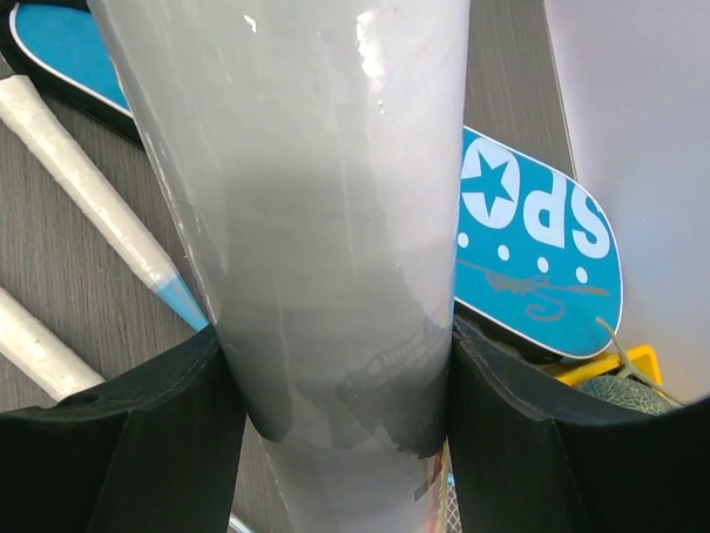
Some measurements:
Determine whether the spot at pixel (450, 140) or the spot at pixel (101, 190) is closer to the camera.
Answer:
The spot at pixel (450, 140).
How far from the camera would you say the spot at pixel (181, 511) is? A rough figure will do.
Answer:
9 cm.
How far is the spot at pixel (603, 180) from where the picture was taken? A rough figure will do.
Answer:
63 cm.
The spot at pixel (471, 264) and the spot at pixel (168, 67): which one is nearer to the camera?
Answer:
The spot at pixel (168, 67).
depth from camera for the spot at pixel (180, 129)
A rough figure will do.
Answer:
7 cm.
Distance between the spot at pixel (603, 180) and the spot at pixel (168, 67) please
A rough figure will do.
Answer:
69 cm.
